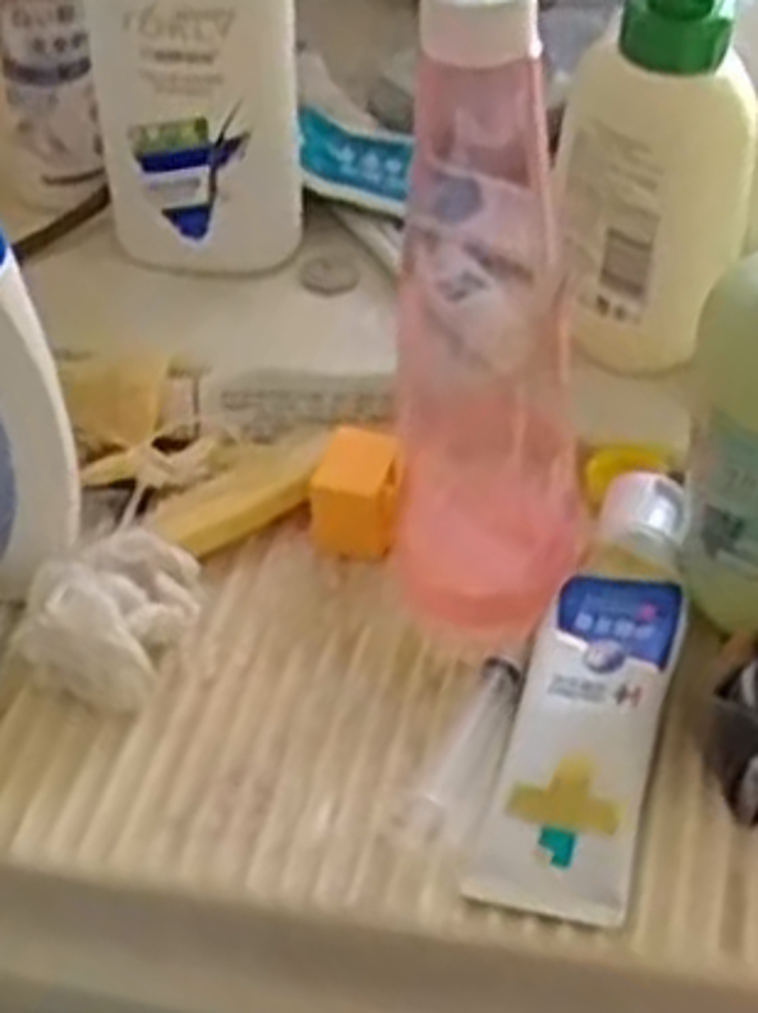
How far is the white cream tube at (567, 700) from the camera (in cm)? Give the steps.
Opposite edges: (635, 470), (538, 917)
Real size ≈ 14.5 cm
Apparent size = √((635 − 538)² + (917 − 470)²) = 457 px
Focal length ≈ 1630 px
Depth = focal length × real size ÷ apparent size = 1630 × 14.5 ÷ 457 = 51.7 cm
